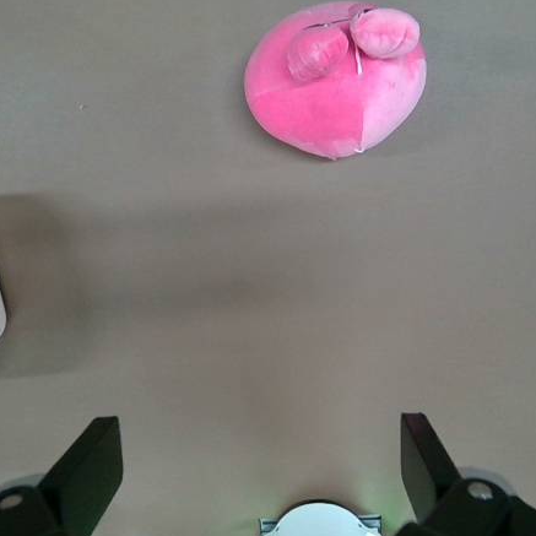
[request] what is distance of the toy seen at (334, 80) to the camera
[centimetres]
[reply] ~42 cm
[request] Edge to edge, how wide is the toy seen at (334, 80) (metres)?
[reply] ~0.17 m
